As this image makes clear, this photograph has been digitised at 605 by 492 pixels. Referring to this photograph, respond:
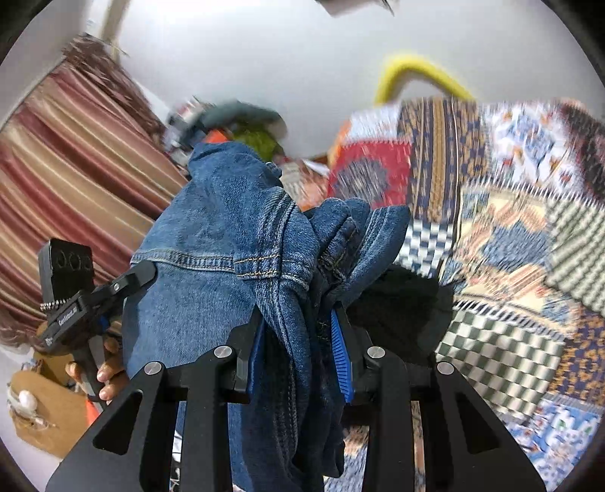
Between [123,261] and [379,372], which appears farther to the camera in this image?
[123,261]

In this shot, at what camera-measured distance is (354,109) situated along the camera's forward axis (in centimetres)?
108.5

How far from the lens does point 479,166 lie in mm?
246

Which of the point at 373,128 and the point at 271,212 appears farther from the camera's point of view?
the point at 373,128

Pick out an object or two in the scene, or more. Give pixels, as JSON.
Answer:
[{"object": "striped curtain", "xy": [68, 159]}, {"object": "patchwork quilt", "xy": [510, 246]}, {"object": "folded black garment", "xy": [400, 310]}]

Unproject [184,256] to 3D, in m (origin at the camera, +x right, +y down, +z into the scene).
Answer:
(-0.081, 0.004, 0.156)

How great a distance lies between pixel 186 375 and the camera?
63 millimetres

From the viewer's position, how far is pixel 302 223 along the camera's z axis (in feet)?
0.355

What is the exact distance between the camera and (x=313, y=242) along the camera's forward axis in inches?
4.08

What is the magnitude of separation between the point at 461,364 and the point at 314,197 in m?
0.653

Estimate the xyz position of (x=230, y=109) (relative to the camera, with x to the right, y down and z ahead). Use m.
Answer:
(-0.372, -0.808, 1.122)

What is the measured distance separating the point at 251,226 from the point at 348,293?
58mm

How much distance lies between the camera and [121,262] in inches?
47.08

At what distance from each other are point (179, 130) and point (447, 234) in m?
1.578

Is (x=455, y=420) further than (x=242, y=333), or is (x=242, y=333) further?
(x=242, y=333)

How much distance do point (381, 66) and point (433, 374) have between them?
4.008 feet

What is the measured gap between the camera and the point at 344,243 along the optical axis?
0.119m

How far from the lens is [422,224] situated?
29.2 cm
